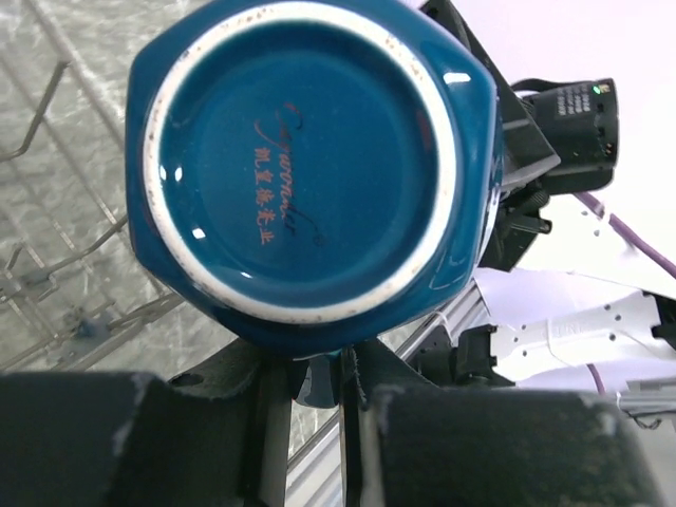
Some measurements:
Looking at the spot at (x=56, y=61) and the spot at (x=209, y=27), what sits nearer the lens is the spot at (x=209, y=27).
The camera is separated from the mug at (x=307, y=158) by 3 inches.
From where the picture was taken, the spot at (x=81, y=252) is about 14 inches away.
